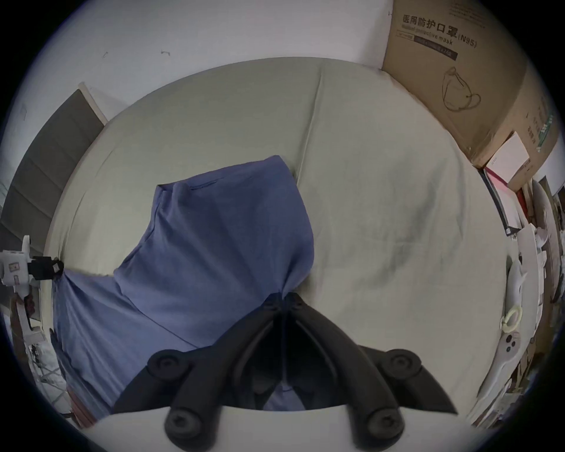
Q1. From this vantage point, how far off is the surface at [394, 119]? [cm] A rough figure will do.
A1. 22 cm

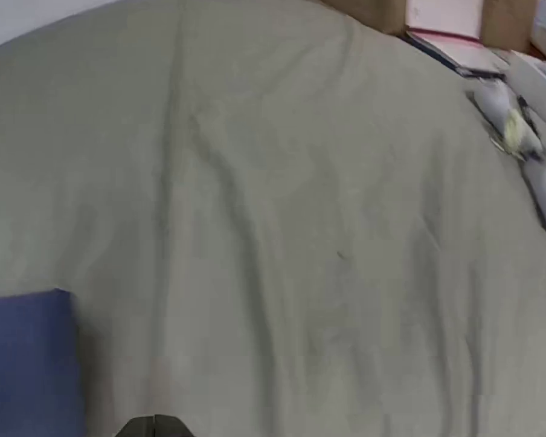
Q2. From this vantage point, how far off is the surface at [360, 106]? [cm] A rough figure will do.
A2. 40 cm

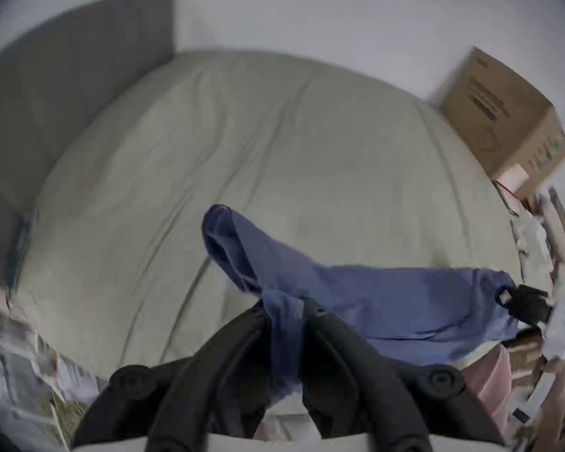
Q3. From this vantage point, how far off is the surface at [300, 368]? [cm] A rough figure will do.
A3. 9 cm

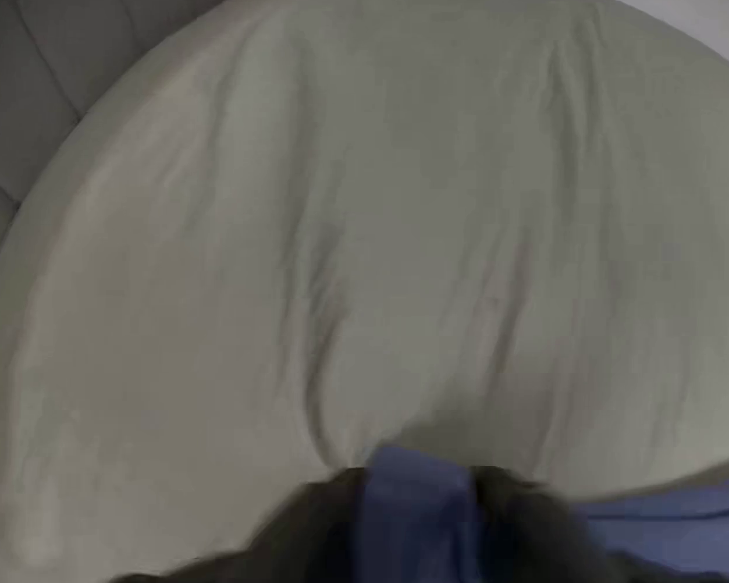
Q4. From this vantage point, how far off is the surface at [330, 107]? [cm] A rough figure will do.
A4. 19 cm

